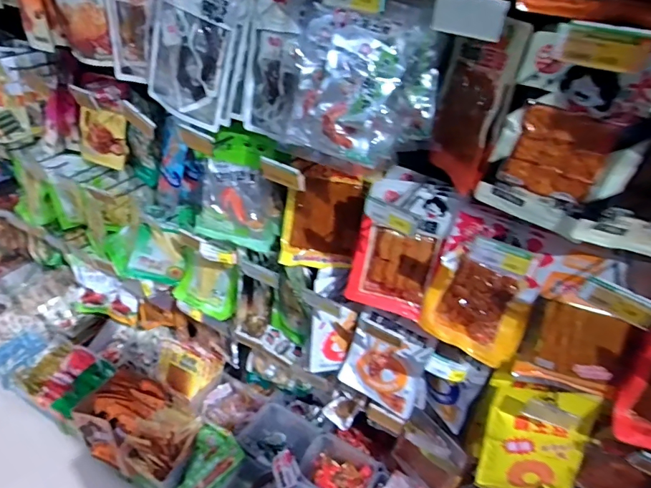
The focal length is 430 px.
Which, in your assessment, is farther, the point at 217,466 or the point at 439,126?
the point at 217,466

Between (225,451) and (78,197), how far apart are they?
0.881 m

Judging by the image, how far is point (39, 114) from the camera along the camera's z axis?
1.260m

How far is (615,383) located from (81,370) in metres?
1.536

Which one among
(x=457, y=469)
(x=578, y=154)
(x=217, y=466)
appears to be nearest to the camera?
(x=578, y=154)

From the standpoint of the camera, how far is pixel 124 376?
1421 mm

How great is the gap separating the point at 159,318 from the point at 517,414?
3.367 ft

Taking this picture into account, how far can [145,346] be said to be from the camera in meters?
1.523

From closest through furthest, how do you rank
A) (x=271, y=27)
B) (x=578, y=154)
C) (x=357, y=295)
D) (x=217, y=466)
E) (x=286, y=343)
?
(x=578, y=154) < (x=271, y=27) < (x=357, y=295) < (x=286, y=343) < (x=217, y=466)

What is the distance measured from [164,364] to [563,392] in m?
1.211

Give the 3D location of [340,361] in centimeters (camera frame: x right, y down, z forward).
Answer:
(3.6, 27.9, 102.4)

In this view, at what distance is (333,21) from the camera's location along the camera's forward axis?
0.609m

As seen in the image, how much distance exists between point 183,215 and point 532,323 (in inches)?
32.90

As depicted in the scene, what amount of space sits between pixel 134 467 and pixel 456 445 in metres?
0.903

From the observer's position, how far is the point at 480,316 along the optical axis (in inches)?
31.07

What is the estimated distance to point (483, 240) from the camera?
0.612 meters

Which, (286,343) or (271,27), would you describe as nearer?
(271,27)

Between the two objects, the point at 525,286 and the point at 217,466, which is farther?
the point at 217,466

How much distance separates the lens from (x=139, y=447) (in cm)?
125.1

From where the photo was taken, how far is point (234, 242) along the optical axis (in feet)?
3.194

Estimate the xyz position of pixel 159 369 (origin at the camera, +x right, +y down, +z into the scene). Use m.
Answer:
(-0.566, 0.429, 1.486)

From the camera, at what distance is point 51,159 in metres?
1.230

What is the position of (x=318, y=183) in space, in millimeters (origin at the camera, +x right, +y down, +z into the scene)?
(-16, -138, 979)
